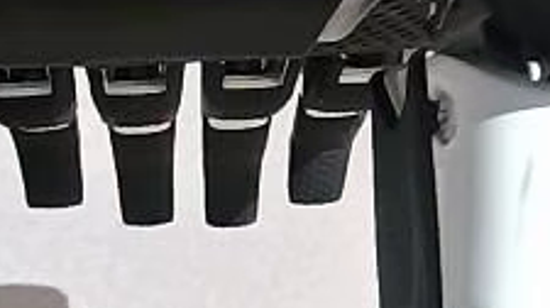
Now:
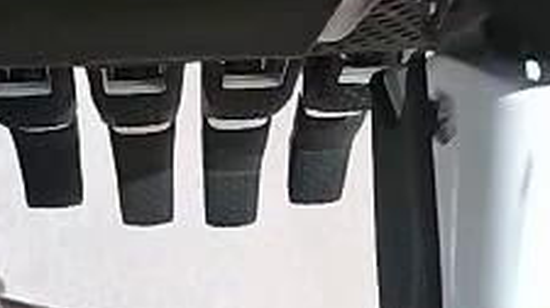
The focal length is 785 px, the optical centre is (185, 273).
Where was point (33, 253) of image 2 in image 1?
out of view
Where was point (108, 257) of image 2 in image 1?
out of view
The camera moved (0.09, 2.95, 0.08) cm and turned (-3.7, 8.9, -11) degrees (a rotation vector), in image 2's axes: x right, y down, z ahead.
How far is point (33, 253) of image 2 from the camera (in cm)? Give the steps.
Match in image 1: out of view, so can't triangulate
Depth ≈ 60.0 cm
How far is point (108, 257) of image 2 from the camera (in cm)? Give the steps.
Match in image 1: out of view, so can't triangulate
Depth ≈ 63.1 cm
